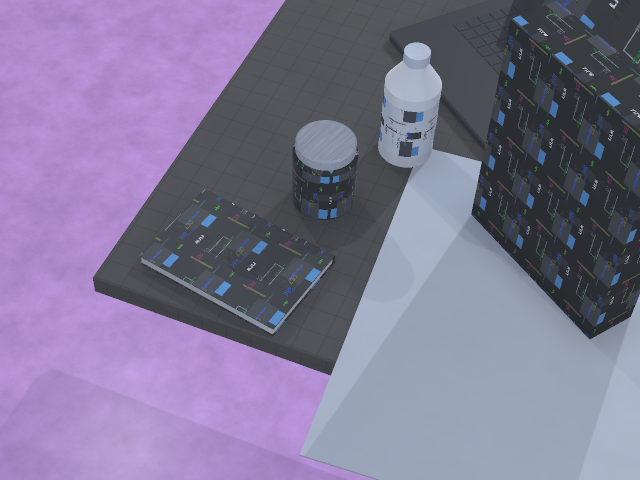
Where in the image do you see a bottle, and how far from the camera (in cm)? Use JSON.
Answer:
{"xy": [410, 109], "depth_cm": 130.1}

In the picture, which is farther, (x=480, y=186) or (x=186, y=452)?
(x=186, y=452)

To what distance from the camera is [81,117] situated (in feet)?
7.85

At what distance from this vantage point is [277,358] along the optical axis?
6.613ft

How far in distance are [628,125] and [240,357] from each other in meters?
1.12

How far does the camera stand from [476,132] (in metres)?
1.40

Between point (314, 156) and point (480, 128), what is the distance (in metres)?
0.26

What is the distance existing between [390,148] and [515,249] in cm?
19.8

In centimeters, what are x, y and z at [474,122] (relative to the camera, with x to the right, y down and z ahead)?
(19.0, -14.4, 141.0)

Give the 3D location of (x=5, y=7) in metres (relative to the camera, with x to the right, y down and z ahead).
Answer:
(-0.717, -0.530, 2.619)

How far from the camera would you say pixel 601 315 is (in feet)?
3.89

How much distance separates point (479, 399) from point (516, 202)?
21.9 centimetres

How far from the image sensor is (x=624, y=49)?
1.45m

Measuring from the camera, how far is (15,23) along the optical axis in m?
2.58

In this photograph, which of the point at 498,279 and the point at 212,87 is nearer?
the point at 498,279

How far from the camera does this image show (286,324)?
1.22 metres

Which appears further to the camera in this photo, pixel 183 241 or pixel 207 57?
pixel 207 57

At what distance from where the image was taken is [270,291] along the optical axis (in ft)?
4.03
